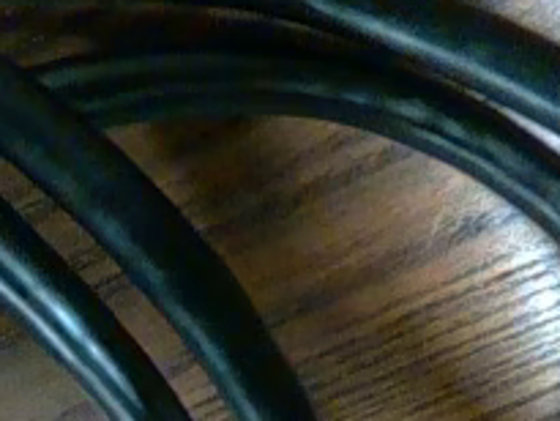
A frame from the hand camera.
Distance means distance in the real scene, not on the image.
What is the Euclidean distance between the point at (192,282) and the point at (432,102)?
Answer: 2.6 cm.
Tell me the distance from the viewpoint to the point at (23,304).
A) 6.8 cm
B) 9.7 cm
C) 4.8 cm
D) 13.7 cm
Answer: A
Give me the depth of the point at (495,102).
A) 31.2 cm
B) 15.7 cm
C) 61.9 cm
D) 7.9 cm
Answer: D
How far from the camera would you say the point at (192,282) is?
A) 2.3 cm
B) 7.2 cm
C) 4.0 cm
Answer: B
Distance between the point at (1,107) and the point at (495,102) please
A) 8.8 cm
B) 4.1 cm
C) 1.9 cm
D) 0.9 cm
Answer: B
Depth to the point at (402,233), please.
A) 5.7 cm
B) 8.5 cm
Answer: B
